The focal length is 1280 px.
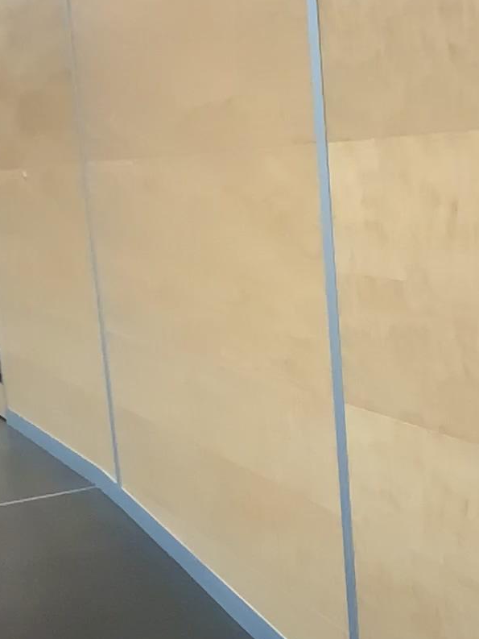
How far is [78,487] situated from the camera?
445 cm

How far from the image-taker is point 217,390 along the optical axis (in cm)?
317

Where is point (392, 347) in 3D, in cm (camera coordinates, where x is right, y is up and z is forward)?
(28, -5, 232)

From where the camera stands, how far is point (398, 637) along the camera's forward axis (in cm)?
242

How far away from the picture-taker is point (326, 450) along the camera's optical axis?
2625 mm

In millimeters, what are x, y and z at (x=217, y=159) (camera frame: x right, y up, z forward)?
(-49, 362, 2985)

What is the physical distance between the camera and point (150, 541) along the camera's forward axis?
3800mm

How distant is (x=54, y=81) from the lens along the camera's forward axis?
4.20 meters

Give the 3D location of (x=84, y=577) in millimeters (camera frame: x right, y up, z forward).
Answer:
(-434, -721, 3556)

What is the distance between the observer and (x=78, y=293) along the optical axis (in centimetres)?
428

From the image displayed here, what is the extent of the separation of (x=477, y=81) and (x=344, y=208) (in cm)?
51

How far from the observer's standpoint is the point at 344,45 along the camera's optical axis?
7.70 feet

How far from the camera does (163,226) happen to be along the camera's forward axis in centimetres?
340
